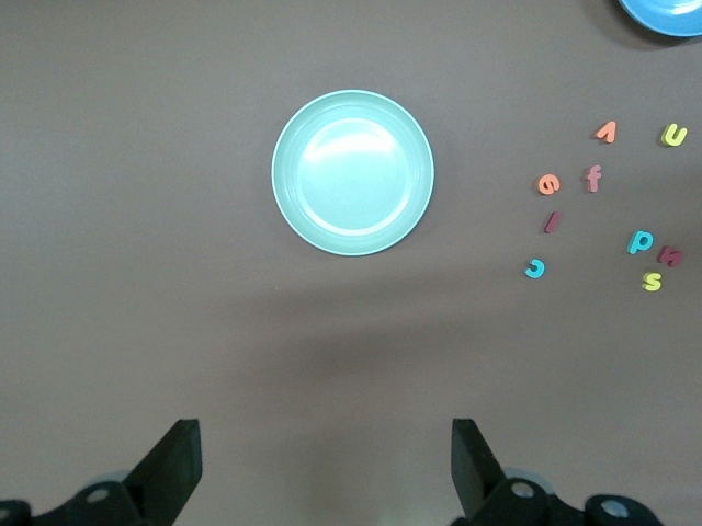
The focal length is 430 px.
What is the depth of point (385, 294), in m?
0.569
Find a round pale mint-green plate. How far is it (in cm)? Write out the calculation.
Position in the image: (352, 156)
Opposite edges: (295, 115), (410, 230)
Apparent size = sqrt((410 - 295)^2 + (230 - 115)^2) = 163 px
Actual size ≈ 19.7 cm
Distance = focal length * actual size / apparent size = 430 * 19.7 / 163 = 52.0 cm
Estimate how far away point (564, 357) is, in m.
0.585
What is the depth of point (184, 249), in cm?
55.8
